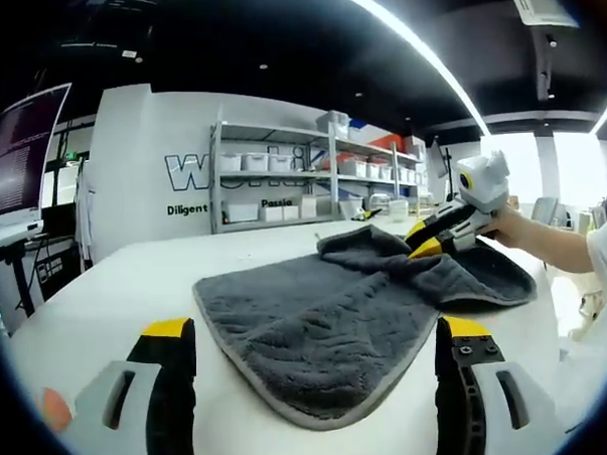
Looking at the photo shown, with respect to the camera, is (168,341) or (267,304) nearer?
(168,341)

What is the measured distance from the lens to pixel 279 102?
9.779 ft

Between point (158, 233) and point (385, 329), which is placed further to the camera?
point (158, 233)

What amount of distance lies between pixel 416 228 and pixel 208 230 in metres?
2.64

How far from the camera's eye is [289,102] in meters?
3.09

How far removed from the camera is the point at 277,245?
66.7 cm

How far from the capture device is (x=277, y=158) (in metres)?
2.54

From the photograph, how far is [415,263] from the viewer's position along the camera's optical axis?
0.25m

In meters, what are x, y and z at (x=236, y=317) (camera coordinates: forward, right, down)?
(0.210, -0.074, 0.098)

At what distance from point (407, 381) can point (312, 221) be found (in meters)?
2.78

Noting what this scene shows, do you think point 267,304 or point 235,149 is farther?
point 235,149

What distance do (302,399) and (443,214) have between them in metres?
0.30

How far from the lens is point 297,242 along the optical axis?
2.279ft

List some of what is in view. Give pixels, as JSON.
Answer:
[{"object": "white table", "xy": [119, 290]}]

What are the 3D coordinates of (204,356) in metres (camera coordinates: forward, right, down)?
(0.143, -0.086, 0.110)

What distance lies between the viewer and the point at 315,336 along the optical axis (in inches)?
6.29

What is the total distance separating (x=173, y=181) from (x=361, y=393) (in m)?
2.80

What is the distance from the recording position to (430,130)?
4700 mm
